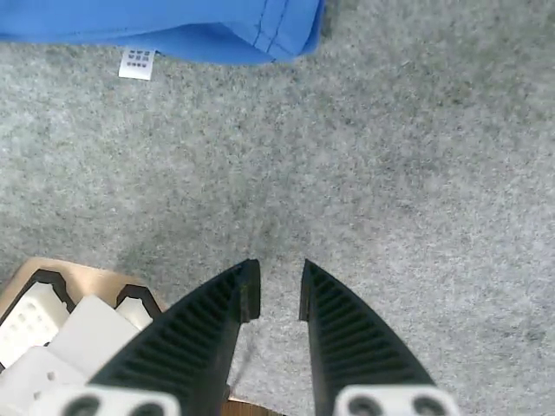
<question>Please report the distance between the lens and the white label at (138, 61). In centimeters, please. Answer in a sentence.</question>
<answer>In this image, the depth of the white label at (138, 61) is roughly 20 cm.</answer>
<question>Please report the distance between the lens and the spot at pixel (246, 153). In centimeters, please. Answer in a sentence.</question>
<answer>In this image, the depth of the spot at pixel (246, 153) is roughly 21 cm.</answer>
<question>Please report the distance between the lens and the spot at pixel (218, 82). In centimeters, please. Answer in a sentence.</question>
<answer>In this image, the depth of the spot at pixel (218, 82) is roughly 20 cm.</answer>
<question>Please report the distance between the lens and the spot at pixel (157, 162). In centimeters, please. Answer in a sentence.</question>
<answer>In this image, the depth of the spot at pixel (157, 162) is roughly 22 cm.</answer>
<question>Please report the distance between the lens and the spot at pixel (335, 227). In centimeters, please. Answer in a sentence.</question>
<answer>In this image, the depth of the spot at pixel (335, 227) is roughly 23 cm.</answer>
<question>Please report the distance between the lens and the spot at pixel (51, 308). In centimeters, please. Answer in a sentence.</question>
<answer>In this image, the depth of the spot at pixel (51, 308) is roughly 24 cm.</answer>
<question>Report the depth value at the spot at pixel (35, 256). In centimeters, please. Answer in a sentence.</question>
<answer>The spot at pixel (35, 256) is at a depth of 24 cm.</answer>
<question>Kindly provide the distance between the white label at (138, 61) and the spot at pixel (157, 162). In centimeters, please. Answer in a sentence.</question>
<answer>The real-world distance between the white label at (138, 61) and the spot at pixel (157, 162) is approximately 5 cm.</answer>
